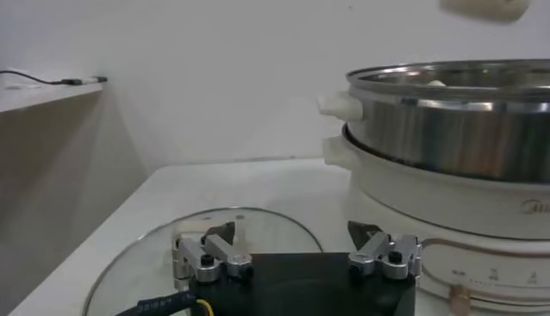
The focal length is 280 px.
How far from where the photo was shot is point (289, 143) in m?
0.688

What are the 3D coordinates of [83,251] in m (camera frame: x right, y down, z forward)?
(-0.284, 0.139, 0.416)

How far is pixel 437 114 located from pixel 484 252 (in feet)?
0.434

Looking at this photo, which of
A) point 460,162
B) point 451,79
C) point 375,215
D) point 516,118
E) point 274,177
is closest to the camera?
point 516,118

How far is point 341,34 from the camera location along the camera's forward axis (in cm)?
59.7

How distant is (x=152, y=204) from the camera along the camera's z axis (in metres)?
0.532

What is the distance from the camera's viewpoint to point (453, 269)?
0.265 metres

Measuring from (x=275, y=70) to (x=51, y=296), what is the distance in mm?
534

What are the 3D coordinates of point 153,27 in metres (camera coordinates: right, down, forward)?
(-0.255, -0.276, 0.596)

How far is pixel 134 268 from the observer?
0.372 meters

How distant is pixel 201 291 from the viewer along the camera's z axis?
0.144 metres

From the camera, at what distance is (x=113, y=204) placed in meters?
0.749

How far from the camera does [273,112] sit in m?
0.660

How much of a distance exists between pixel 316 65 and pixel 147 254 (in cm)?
48.7

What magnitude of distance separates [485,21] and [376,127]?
0.527 m

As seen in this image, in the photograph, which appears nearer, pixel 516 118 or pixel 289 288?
pixel 289 288

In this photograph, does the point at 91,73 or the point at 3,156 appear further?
the point at 3,156

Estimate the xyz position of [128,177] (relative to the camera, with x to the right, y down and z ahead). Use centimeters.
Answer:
(-37.3, 5.0, 72.2)

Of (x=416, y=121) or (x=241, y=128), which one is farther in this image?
(x=241, y=128)

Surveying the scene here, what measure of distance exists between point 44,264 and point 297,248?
85.3 cm

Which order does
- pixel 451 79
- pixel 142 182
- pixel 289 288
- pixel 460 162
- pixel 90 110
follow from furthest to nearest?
pixel 142 182 > pixel 90 110 > pixel 451 79 > pixel 460 162 > pixel 289 288

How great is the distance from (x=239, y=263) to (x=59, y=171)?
0.770 meters

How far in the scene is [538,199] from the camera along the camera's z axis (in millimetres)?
218
